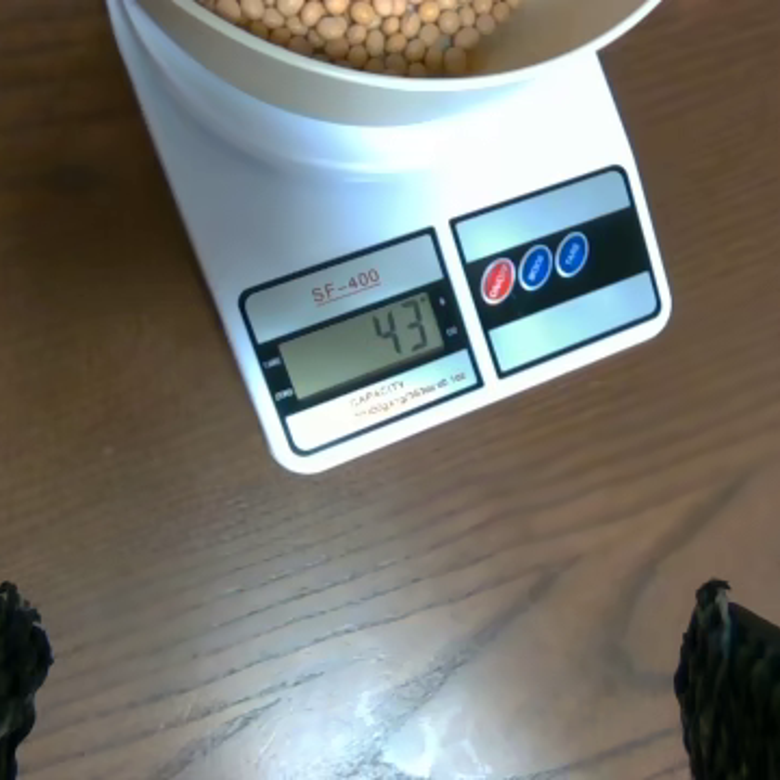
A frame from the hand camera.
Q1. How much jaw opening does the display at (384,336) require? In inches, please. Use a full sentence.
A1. Side to side, the width of the display at (384,336) is about 0.8 inches.

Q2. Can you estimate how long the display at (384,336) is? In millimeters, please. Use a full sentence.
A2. The estimated length of the display at (384,336) is 50 millimeters.

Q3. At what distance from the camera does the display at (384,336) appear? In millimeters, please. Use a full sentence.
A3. Along the camera's viewing axis, the display at (384,336) is 226 millimeters out.

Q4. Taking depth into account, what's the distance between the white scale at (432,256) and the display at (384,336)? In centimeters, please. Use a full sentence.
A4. Measured point to point, the white scale at (432,256) and the display at (384,336) are 3.0 centimeters apart.

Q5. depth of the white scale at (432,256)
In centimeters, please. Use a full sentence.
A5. The white scale at (432,256) is at a depth of 22.9 centimeters.

